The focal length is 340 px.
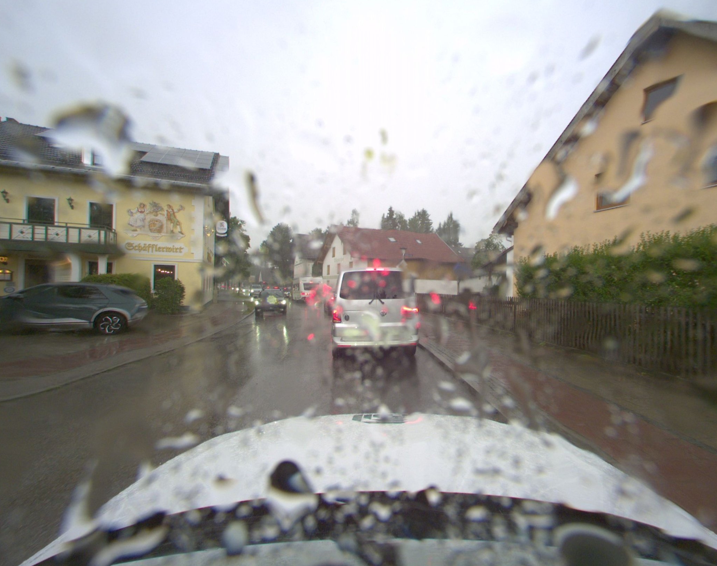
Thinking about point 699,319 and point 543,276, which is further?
point 543,276

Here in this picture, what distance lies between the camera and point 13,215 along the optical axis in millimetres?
16498

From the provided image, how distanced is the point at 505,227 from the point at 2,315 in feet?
56.7

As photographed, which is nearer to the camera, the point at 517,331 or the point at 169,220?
the point at 517,331

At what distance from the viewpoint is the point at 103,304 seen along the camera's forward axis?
36.3ft

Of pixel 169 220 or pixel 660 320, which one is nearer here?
pixel 660 320

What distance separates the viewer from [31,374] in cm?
648

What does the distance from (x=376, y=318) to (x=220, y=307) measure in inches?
838

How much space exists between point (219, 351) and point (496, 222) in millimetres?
11536

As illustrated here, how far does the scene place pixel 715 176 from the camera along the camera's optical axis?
7975 millimetres

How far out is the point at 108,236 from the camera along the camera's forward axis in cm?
1688

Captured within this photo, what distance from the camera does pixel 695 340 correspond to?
14.3 feet

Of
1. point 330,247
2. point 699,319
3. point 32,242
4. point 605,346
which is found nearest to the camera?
point 699,319

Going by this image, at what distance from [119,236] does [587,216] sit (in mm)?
20949

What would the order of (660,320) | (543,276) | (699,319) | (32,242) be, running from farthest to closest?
(32,242), (543,276), (660,320), (699,319)

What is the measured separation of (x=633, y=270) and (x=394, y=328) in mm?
4298

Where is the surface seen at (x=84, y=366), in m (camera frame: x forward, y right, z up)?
(7.27, -5.63, -1.71)

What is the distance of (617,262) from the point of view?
19.9 feet

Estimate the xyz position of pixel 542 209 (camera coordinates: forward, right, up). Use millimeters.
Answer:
(12729, 7158, 2806)

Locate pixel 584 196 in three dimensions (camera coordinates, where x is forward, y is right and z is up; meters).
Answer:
(11.13, 7.71, 2.90)

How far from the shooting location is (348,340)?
22.1 feet

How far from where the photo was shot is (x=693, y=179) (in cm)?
833

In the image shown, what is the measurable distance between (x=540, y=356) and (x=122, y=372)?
9071mm
